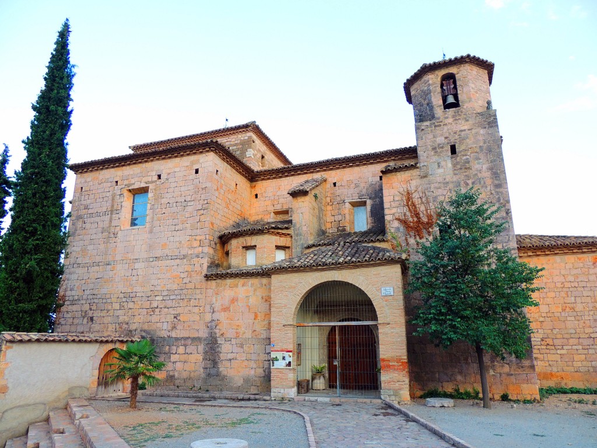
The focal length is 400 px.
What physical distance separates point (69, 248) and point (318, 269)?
11399 millimetres

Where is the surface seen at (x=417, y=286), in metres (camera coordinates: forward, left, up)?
(11.26, -3.39, -1.78)

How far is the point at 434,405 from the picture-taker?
420 inches

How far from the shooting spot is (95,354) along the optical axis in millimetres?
11594

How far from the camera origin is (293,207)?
15.7 metres

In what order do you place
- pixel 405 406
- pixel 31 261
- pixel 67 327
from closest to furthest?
1. pixel 405 406
2. pixel 31 261
3. pixel 67 327

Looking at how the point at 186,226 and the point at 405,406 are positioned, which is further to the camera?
the point at 186,226

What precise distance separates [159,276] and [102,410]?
5.99m

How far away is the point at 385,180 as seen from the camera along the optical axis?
15.1m

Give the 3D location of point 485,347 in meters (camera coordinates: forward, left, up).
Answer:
(10.18, -4.81, -3.17)

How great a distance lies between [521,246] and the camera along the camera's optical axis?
14.1 meters

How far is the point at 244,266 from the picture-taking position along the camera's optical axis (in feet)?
50.0

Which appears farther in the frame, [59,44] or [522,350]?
[59,44]

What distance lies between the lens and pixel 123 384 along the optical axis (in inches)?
502

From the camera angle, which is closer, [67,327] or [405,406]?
[405,406]

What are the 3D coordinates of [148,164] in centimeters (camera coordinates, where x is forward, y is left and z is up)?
(1698, 642, 254)

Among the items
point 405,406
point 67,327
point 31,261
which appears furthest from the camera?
point 67,327

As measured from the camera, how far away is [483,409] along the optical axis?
10383mm

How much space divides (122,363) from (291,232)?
24.7 ft

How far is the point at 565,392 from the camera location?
13023 mm

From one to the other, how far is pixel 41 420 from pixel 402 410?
29.1 ft

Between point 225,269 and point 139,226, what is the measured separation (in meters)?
4.04

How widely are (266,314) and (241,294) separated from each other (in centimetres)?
120
